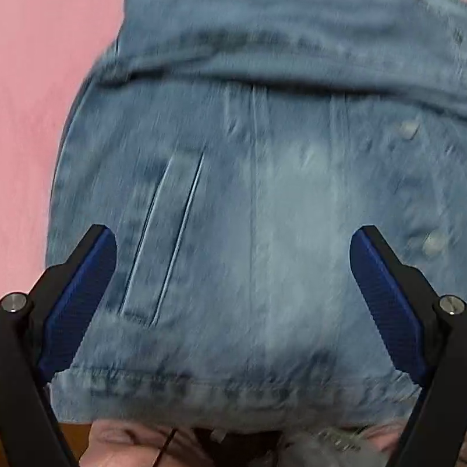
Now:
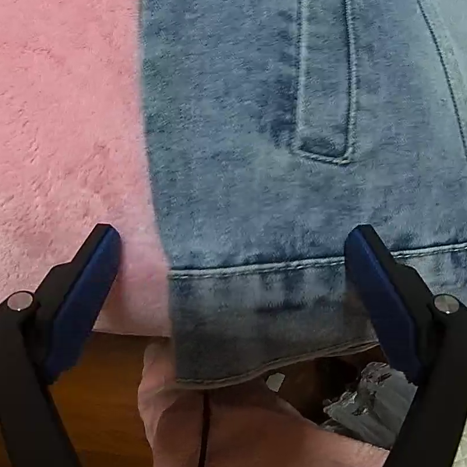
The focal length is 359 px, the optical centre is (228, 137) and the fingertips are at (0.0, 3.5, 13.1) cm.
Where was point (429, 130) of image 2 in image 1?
[218, 311]
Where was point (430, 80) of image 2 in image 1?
[232, 274]
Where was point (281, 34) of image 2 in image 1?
[127, 241]
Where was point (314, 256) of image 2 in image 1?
[125, 373]
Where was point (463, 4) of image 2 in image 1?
[305, 196]
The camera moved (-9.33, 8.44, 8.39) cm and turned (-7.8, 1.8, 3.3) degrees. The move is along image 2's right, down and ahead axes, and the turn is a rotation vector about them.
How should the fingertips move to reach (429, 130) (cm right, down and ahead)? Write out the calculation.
Same point in image 1: (218, 311)
Lens distortion: too large to triangulate
Estimated depth ≈ 13.7 cm
Right of the camera ≈ 8.6 cm
Down from the camera ≈ -0.3 cm
Offset = (right, down, depth) - fingertips = (8.6, -0.3, 13.7) - (0.0, 3.5, 13.1) = (8.6, -3.8, 0.6) cm
Between the fingers? no
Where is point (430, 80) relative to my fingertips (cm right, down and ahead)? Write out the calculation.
Same point in image 1: (232, 274)
Lens distortion: too large to triangulate
Estimated depth ≈ 14.6 cm
Right of the camera ≈ 9.3 cm
Down from the camera ≈ -2.7 cm
Offset = (right, down, depth) - fingertips = (9.3, -2.7, 14.6) - (0.0, 3.5, 13.1) = (9.3, -6.2, 1.5) cm
Between the fingers? no
